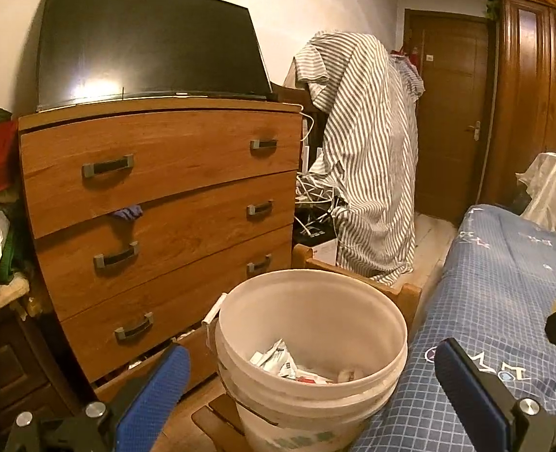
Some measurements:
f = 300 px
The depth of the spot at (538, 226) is 94 cm.
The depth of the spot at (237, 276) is 83 cm.
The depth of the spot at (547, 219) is 110 cm.
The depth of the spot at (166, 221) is 62 cm.
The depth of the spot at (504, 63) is 143 cm.
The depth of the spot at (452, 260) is 59 cm.
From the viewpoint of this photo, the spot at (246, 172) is 76 cm away.
